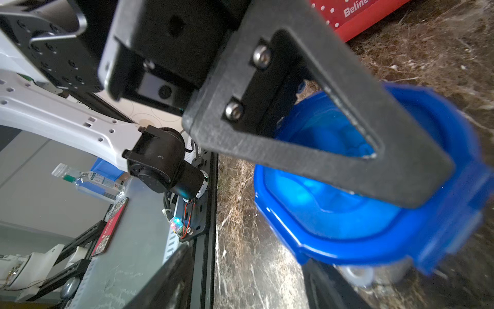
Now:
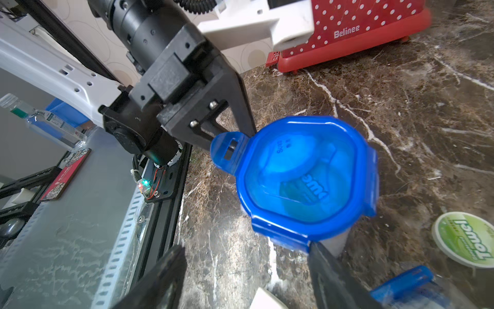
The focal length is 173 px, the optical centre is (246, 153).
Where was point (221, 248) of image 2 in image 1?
[269, 286]
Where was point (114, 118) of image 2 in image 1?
[137, 161]
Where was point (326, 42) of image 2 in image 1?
[336, 24]
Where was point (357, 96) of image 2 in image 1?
[394, 66]
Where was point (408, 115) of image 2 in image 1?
[478, 64]
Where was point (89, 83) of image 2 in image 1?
[111, 131]
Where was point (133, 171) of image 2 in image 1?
[164, 210]
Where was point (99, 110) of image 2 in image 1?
[123, 155]
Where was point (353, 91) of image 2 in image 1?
[386, 64]
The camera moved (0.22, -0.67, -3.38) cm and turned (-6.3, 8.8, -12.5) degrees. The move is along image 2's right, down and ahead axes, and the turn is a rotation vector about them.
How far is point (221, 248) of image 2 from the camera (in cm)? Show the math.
Same point in image 1: (269, 286)
Lens distortion: small, but non-square pixels can throw off triangulation
Estimated depth ≈ 25.0 cm
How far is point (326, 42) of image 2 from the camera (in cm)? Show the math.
Same point in image 1: (336, 24)
Lens distortion: small, but non-square pixels can throw off triangulation
Estimated depth ≈ 34.7 cm
